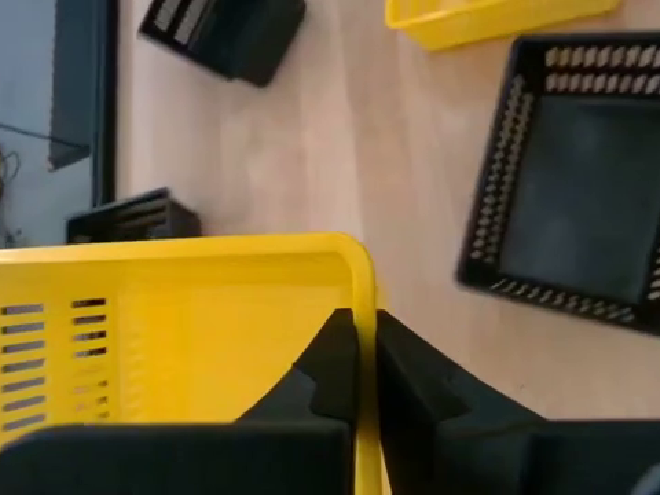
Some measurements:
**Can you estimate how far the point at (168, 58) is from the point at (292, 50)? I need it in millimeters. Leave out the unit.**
170

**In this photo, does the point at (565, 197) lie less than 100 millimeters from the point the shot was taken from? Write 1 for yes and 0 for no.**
0

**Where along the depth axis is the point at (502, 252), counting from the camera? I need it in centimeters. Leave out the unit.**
29.9

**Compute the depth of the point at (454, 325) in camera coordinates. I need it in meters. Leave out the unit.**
0.309

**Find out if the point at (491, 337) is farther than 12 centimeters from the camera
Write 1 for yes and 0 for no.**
1

